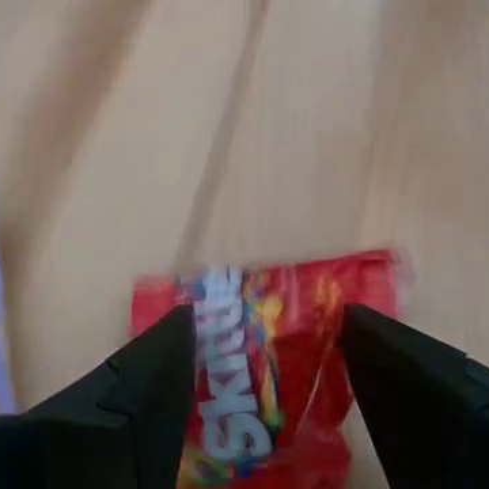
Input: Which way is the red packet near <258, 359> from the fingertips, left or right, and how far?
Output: 0.003 metres to the left
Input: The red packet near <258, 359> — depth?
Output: Approximately 0.102 metres
